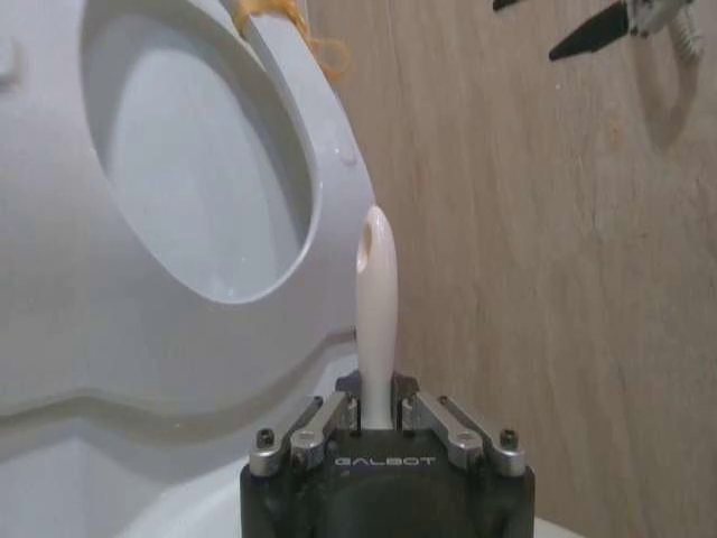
### Which has the larger depth value, point (x=199, y=47) or point (x=319, y=456)?
Point (x=199, y=47).

### Say how much deeper point (x=342, y=268) sits than point (x=139, y=382). No need to be exact.
13 centimeters.

### I want to know how far point (x=654, y=406) is from the camera. No need to be exact.
52 centimeters.

### More than 20 centimeters between the camera and point (x=167, y=90)?
Yes.

### From this vantage point, how far off is point (x=612, y=354)? No need to be exact.
55 centimeters.

